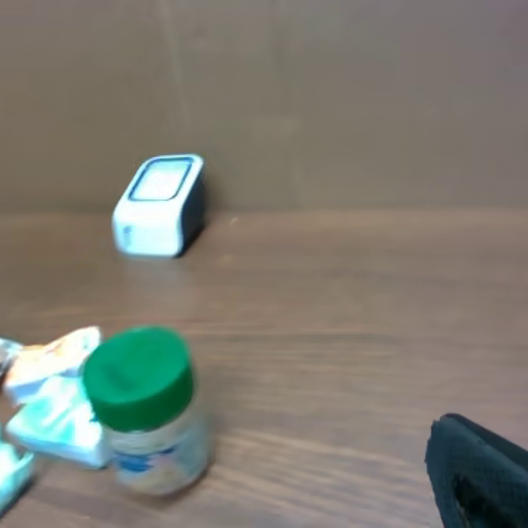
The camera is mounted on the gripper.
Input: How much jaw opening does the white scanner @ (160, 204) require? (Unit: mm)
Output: 111 millimeters
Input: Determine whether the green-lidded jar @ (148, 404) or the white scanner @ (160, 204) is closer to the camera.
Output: the green-lidded jar
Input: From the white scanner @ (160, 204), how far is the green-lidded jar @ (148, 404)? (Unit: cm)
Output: 34.0 centimeters
